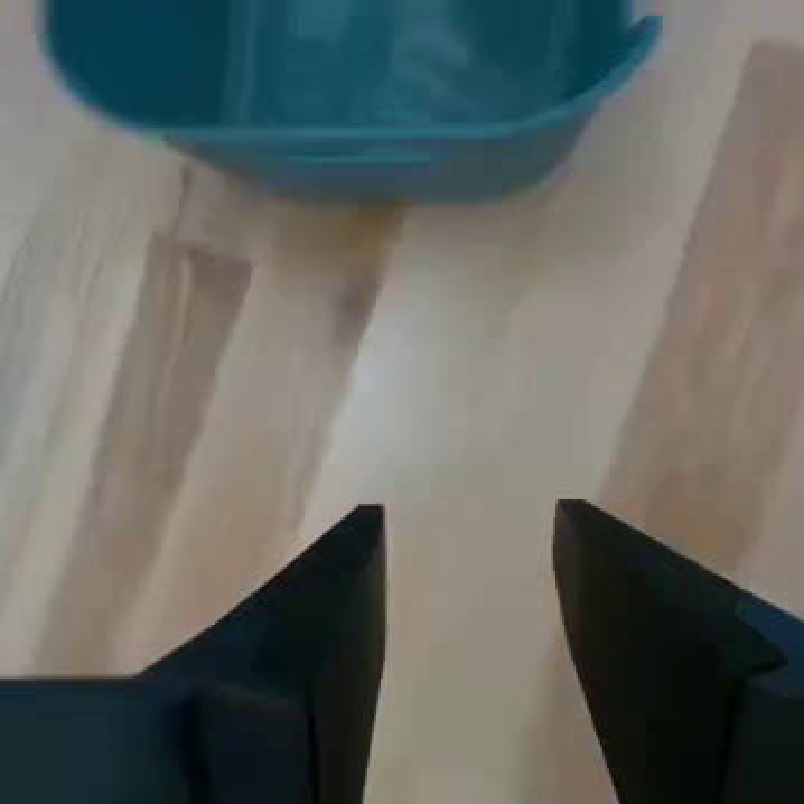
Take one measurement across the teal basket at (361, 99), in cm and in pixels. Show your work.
Real span ≈ 11.8 cm
Edge pixels: (83, 99), (603, 99)
Span in the image = 603 - 83 = 520 px
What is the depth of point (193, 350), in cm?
24.2
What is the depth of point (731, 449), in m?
0.223
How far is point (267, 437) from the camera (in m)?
0.237
